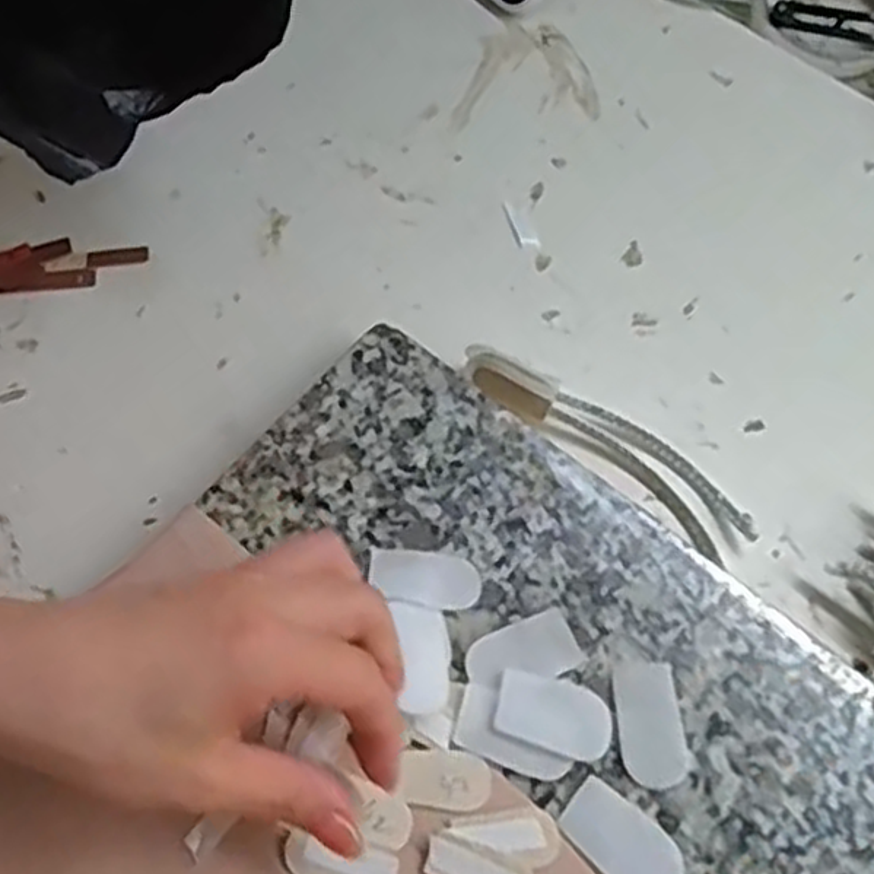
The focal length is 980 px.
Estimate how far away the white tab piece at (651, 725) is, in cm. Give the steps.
Edge pixels: (634, 660), (663, 791)
Real size ≈ 5.0 cm
Size in the image = sqrt((663 - 634)^2 + (791 - 660)^2) = 134 px
Depth = focal length * real size / size in the image = 980 * 5.0 / 134 = 36.6 cm
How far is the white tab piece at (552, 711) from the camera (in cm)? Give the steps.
Edge pixels: (497, 698), (612, 734)
Real size ≈ 4.5 cm
Size in the image = sqrt((612 - 497)^2 + (734 - 698)^2) = 121 px
Depth = focal length * real size / size in the image = 980 * 4.5 / 121 = 36.4 cm
